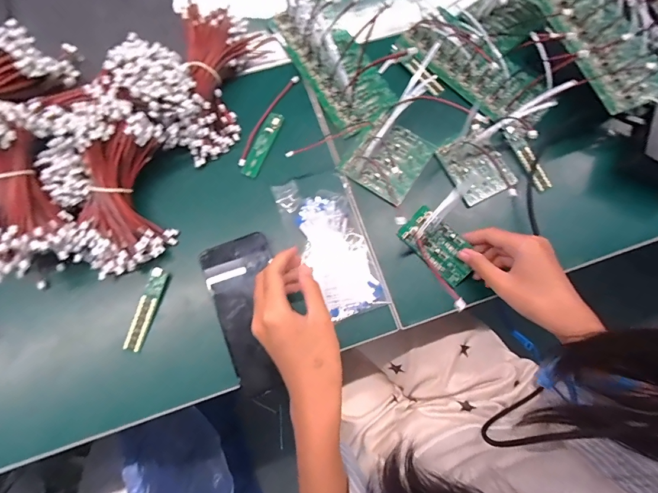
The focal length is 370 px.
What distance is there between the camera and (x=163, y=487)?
50.8 cm

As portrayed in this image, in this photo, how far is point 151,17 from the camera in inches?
18.18

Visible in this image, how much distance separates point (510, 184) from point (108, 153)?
1.400 ft

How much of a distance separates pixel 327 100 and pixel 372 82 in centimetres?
6.0

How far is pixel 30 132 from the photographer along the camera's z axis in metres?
0.364

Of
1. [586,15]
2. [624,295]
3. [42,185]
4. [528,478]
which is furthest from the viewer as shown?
[624,295]

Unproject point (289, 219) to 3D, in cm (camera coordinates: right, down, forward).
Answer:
(-4.2, -2.9, 39.2)

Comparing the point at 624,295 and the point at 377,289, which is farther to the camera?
the point at 624,295

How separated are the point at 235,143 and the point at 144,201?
0.390ft

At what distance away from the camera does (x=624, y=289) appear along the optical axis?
2.950 feet

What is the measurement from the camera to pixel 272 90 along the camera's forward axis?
0.450m

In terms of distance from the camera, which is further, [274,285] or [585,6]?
[585,6]

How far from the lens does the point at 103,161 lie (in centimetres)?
35.4

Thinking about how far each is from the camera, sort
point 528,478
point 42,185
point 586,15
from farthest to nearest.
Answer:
point 586,15
point 42,185
point 528,478

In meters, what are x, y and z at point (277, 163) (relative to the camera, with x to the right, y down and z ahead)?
(-0.058, -0.095, 0.416)

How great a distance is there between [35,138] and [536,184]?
0.535 metres

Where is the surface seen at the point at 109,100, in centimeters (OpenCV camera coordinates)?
(-21.0, -13.9, 35.0)

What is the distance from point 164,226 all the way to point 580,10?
51.6 centimetres

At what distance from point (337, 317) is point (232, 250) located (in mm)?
131

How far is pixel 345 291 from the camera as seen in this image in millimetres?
380

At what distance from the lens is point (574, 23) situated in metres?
0.400

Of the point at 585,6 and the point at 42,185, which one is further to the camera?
the point at 585,6

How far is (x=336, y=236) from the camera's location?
1.297 feet
